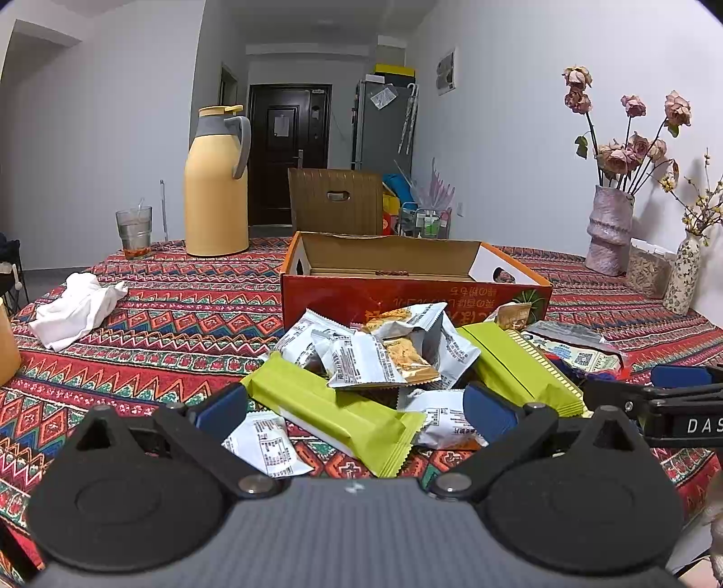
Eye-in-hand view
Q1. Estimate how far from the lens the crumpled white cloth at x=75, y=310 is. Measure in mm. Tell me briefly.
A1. It's about 309mm away.

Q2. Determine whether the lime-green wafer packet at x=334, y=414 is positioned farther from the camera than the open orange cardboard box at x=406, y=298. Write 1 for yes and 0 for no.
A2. 0

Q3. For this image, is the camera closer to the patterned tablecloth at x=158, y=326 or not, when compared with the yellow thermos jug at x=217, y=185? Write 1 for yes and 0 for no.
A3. 1

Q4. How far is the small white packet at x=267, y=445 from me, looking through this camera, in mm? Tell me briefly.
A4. 195mm from the camera.

